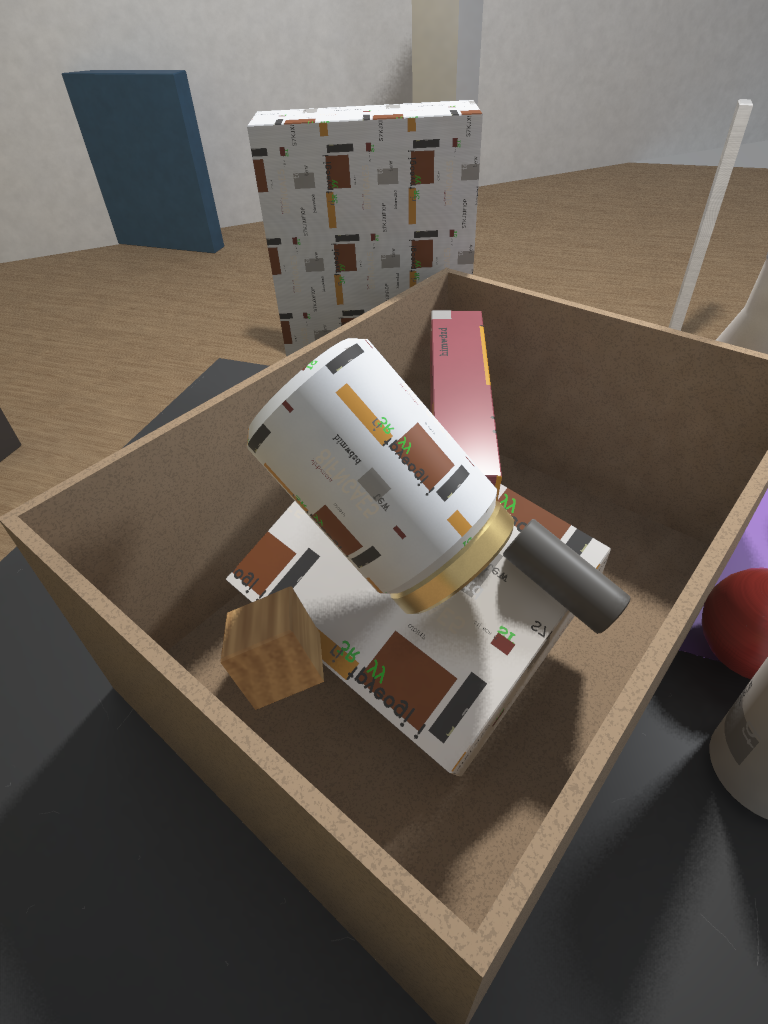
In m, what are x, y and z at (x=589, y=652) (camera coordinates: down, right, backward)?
(0.101, 0.148, -0.430)

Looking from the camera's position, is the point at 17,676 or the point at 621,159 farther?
the point at 621,159

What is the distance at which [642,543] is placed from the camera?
1.654ft

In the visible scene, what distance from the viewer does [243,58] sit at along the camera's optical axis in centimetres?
302.1

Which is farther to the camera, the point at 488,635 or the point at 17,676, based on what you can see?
the point at 17,676

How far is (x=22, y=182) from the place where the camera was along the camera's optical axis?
303.2 centimetres

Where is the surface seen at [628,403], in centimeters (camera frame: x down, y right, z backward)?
(-8.7, 19.5, -47.6)

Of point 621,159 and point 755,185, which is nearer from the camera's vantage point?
point 755,185

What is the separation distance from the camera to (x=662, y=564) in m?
0.487

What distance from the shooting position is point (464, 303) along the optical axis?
526 millimetres

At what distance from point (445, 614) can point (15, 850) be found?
29.0 cm

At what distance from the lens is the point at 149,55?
113.71 inches

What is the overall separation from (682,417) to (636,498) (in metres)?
0.091

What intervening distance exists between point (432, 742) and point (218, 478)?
222mm

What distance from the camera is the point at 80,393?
2.213 m

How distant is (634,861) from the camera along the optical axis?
335 millimetres

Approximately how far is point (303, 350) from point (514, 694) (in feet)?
0.895
